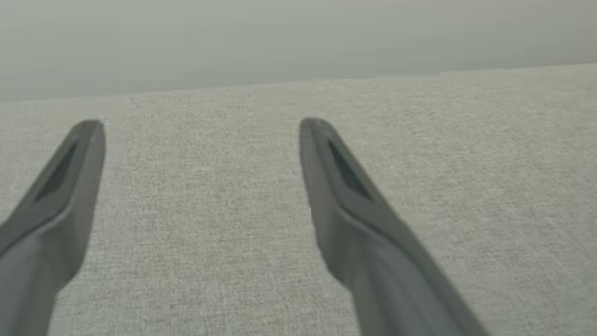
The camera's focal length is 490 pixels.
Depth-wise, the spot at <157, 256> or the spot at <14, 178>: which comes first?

spot at <157, 256>

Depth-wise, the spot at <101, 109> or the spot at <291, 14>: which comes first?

spot at <101, 109>

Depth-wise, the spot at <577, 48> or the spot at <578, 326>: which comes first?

spot at <578, 326>

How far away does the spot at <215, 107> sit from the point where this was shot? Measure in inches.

15

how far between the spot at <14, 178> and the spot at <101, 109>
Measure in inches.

4

